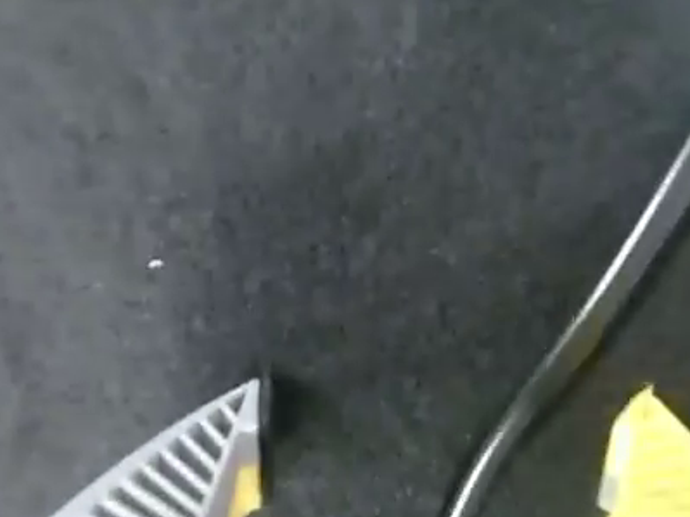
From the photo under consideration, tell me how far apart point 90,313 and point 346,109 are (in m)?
0.047

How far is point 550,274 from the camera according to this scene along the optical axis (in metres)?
0.111

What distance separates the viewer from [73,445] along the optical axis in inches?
4.61

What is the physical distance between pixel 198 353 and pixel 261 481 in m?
0.022

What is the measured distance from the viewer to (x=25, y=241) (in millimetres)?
111

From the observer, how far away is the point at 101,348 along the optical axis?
0.114 meters

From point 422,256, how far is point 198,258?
32 millimetres

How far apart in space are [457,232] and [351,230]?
0.048ft

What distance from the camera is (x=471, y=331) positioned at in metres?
0.113

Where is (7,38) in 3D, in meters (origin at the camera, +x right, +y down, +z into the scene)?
(-0.046, -0.030, 0.106)

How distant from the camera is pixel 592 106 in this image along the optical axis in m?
0.107

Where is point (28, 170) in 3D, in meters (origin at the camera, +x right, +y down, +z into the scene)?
(-0.045, -0.012, 0.110)

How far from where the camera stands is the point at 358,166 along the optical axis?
109 mm

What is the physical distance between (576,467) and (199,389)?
5.7 centimetres

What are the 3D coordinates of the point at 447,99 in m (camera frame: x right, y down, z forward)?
(0.014, -0.021, 0.107)

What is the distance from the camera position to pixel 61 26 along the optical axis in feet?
0.347

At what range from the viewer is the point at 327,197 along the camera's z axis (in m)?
0.110
